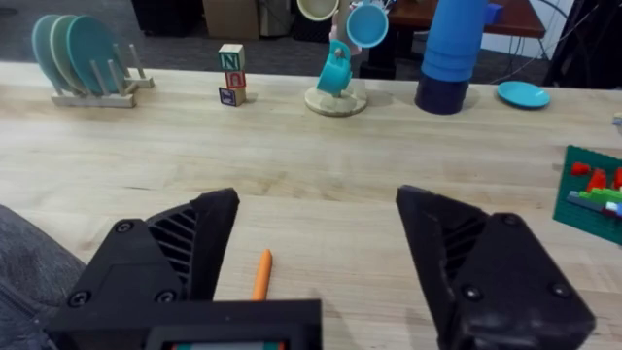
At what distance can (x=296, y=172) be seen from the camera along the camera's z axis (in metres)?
0.438

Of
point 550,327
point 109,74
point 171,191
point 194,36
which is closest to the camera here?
point 550,327

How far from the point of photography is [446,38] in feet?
1.574

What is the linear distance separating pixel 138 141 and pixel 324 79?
0.269 metres

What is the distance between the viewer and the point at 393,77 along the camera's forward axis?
1.477 metres

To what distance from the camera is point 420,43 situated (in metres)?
2.740

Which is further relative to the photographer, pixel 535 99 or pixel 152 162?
pixel 535 99

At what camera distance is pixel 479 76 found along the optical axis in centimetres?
247.6

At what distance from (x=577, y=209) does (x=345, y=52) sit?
1.106 feet

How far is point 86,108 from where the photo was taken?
0.551 meters

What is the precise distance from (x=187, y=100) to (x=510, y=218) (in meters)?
0.534

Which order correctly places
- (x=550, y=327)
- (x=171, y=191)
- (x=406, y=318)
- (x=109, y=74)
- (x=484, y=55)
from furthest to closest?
(x=484, y=55), (x=109, y=74), (x=171, y=191), (x=406, y=318), (x=550, y=327)

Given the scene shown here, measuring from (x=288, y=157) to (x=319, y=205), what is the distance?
96 millimetres

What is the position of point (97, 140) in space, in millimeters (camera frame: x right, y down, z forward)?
(-299, -40, 488)

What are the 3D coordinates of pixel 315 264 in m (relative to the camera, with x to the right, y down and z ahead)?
(0.000, 0.090, 0.336)

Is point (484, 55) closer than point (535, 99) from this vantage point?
No

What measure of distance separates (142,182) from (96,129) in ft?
0.505

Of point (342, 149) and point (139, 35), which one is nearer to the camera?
point (342, 149)

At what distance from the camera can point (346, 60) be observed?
49.2 cm

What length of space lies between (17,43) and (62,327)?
3972 millimetres

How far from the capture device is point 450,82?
51.2 cm

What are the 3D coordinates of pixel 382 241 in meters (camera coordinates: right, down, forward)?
(0.067, 0.072, 0.358)

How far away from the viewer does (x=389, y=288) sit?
1.041 ft
